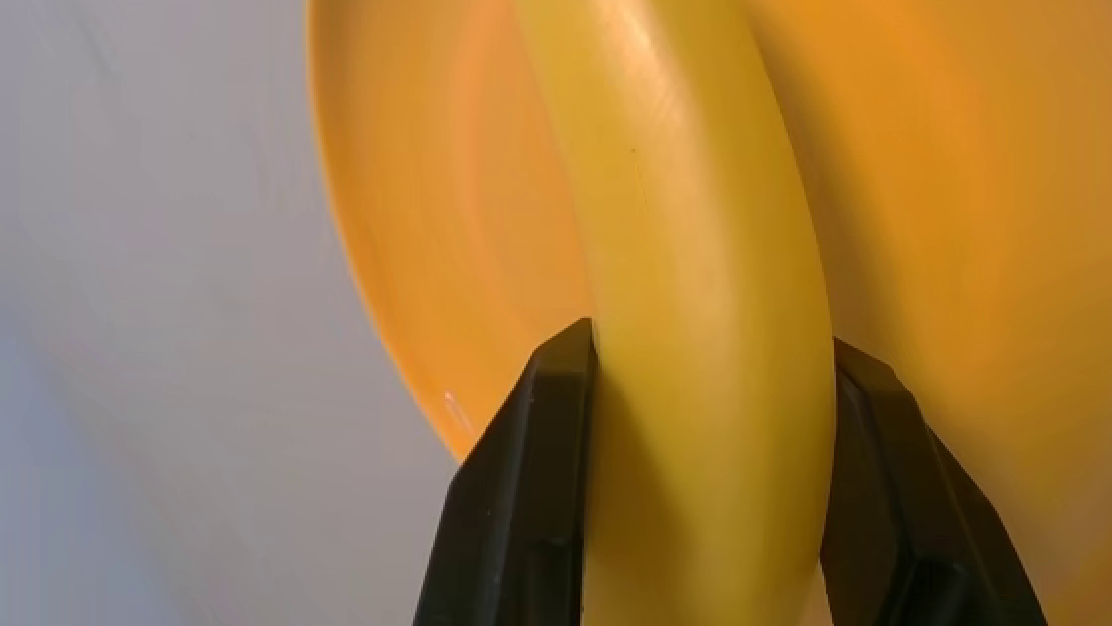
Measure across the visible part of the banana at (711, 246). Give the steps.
True size ≈ 2.9 cm
Opposite edges: (585, 260), (814, 235)
Size in the image = √((814 − 585)² + (260 − 235)²) = 230 px
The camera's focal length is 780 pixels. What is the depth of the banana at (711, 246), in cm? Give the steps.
Depth = focal length × true size ÷ size in the image = 780 × 2.9 ÷ 230 = 9.8 cm
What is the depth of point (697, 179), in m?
0.09
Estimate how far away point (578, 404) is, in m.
0.10
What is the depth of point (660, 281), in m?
0.09
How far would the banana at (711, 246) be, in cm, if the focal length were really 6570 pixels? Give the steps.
Depth = focal length × true size ÷ size in the image = 6570 × 2.9 ÷ 230 = 82.8 cm
